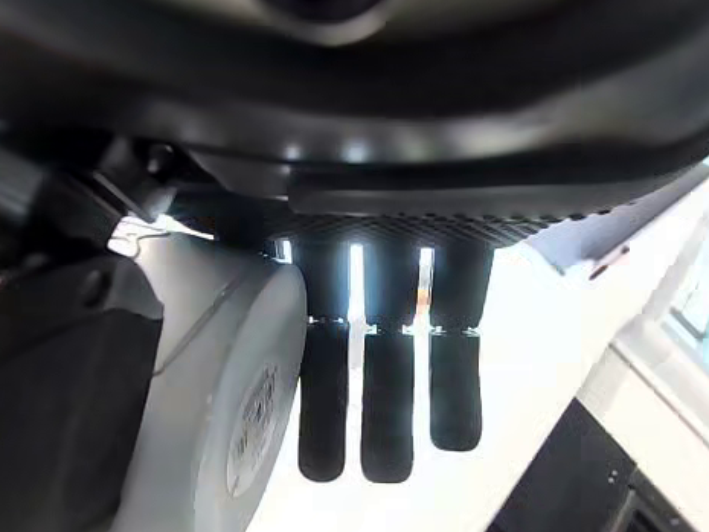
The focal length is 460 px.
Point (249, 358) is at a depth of 3.7 inches.
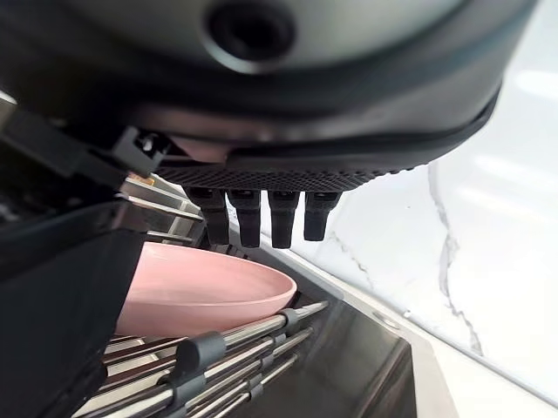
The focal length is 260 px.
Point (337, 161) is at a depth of 2.7 inches.
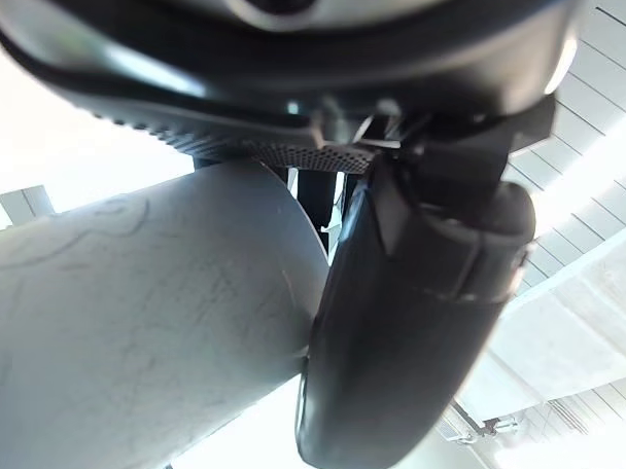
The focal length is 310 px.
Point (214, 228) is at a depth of 3.0 inches.
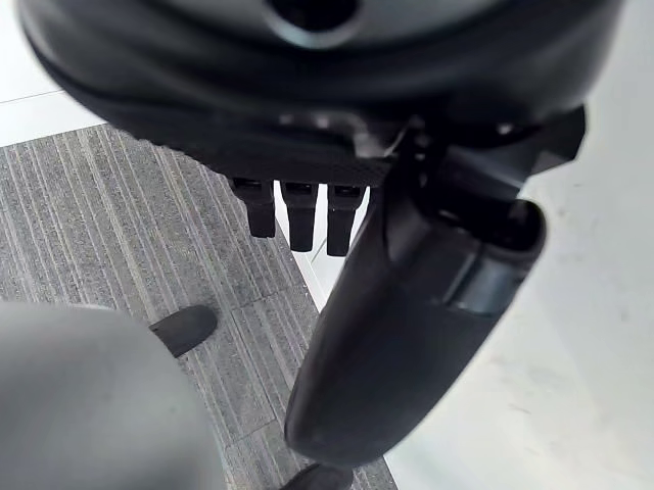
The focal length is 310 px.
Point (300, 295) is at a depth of 26.4 inches.
